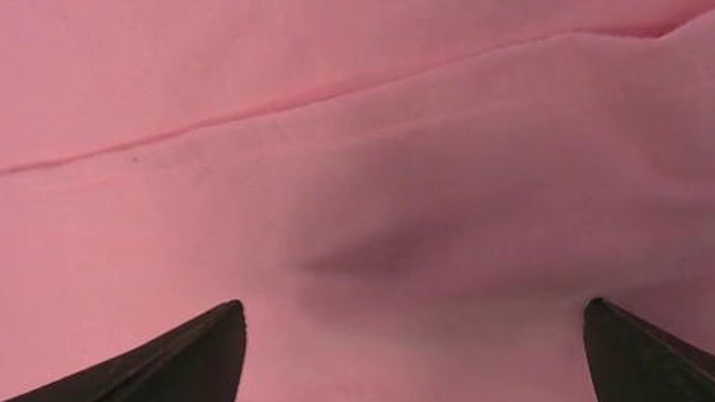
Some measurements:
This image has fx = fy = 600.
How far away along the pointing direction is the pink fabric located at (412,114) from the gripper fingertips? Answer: 3.1 cm.
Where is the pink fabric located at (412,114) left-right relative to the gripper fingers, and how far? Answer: 0.1 cm to the left.
